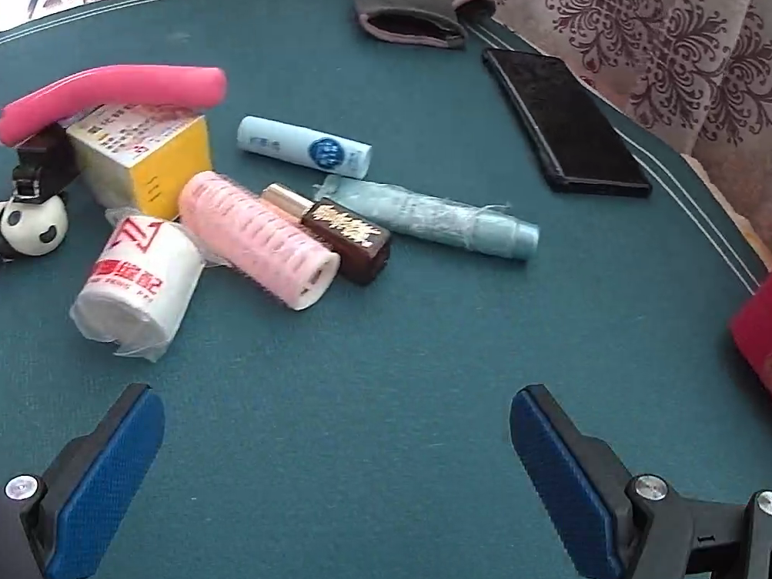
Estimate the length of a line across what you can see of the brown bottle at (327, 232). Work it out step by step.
Real size ~ 6.3 cm
Edge pixels: (261, 196), (385, 264)
Size in the image = sqrt((385 - 261)**2 + (264 - 196)**2) = 141 px
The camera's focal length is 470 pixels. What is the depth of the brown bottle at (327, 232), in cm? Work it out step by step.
Depth = focal length * real size / size in the image = 470 * 6.3 / 141 = 21.0 cm
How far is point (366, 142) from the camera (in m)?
0.261
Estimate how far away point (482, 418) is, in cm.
16.2
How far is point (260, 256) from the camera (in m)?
0.180
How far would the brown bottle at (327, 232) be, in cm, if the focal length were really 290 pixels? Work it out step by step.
Depth = focal length * real size / size in the image = 290 * 6.3 / 141 = 13.0 cm
